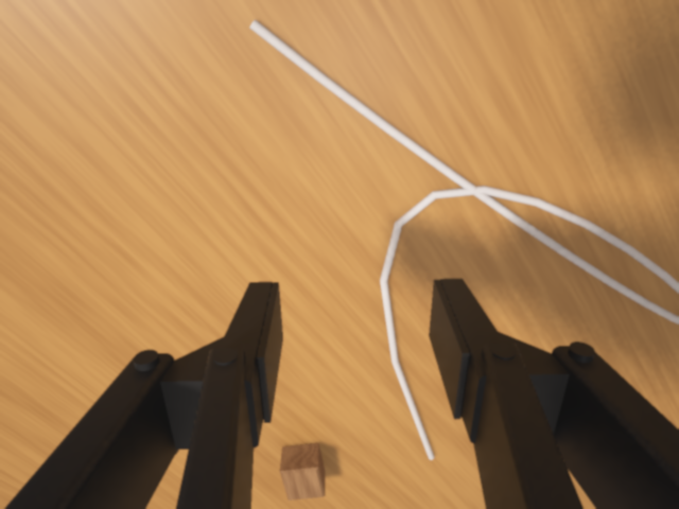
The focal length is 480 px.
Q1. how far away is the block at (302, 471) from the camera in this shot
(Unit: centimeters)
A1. Estimated at 25.1 centimeters.

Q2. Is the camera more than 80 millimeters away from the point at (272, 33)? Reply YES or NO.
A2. YES

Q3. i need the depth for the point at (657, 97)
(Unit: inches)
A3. Depth: 7.1 inches.

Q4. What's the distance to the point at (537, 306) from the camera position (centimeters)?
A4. It's roughly 22.5 centimeters from the lens.

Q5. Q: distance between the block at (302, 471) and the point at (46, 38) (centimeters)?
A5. Estimated: 22.4 centimeters.

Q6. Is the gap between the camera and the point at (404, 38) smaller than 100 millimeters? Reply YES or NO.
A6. NO

